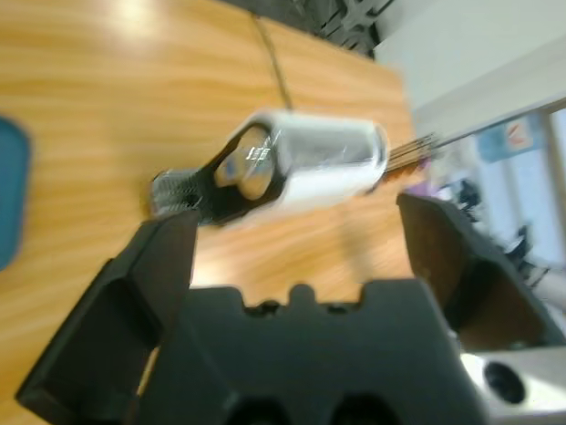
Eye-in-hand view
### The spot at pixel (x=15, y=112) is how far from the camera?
30.9 centimeters.

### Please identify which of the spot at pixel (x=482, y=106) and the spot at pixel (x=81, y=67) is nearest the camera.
The spot at pixel (x=81, y=67).

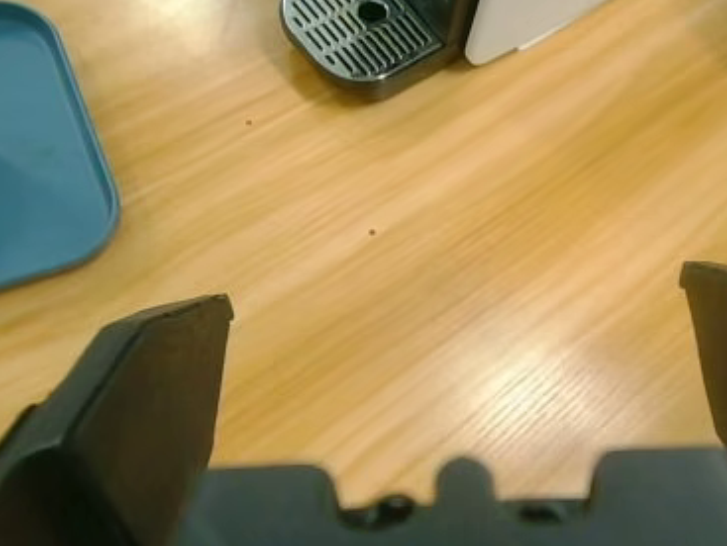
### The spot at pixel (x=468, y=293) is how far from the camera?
34.2 centimeters.

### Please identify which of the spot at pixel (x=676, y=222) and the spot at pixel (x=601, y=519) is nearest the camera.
The spot at pixel (x=601, y=519).

